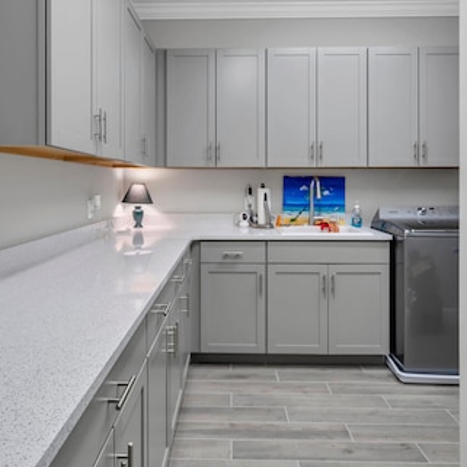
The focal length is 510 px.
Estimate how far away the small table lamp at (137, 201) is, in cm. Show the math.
Endpoints: (136, 182), (136, 228)
Actual size: about 34.9 cm
Size in pixels = 228 - 182 = 46 px
Depth = focal length * actual size / size in pixels = 510 * 34.9 / 46 = 386.9 cm
